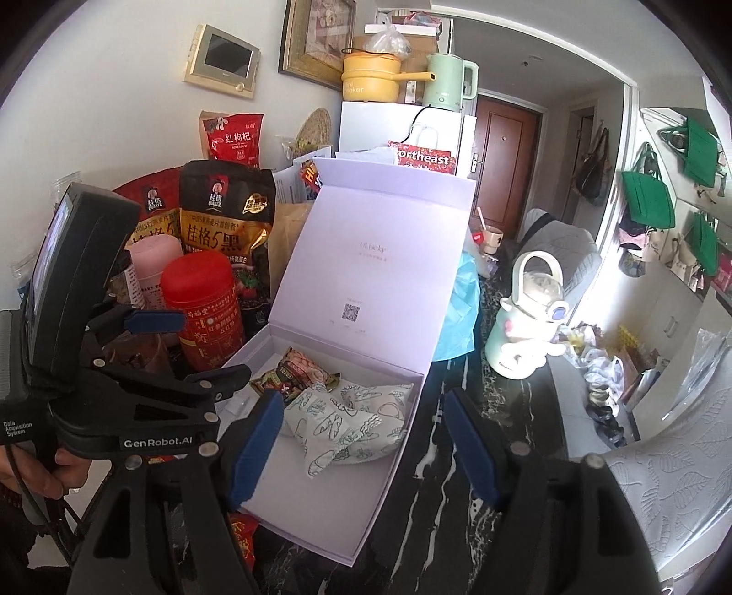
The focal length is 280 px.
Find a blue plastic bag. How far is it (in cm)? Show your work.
Pixel: (456, 342)
Edge pixels: (452, 358), (476, 269)
Span in pixels = sqrt((476 - 452)^2 + (358 - 269)^2) = 92 px
Actual span ≈ 14.3 cm
Distance from the camera = focal length * actual span / span in pixels = 280 * 14.3 / 92 = 43.5 cm
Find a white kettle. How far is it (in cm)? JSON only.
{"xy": [530, 316], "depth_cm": 33.7}
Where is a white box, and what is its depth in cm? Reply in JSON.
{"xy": [379, 244], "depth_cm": 35.7}
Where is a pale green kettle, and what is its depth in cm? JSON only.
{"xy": [443, 91], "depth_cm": 73.7}
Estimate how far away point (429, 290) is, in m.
0.33
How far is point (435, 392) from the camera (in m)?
0.37
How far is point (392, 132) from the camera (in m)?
0.86
